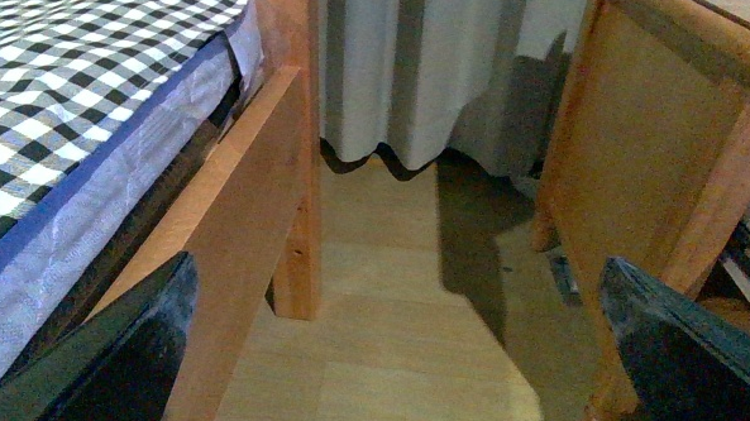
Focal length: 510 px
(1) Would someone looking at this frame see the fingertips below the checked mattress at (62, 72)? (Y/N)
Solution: Y.
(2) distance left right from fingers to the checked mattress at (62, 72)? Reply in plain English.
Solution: Approximately 0.157 metres left.
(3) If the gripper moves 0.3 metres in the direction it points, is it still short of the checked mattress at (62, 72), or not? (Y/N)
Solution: N
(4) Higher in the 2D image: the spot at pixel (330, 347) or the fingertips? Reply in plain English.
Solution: In the 2D image, the fingertips appear higher than the spot at pixel (330, 347).
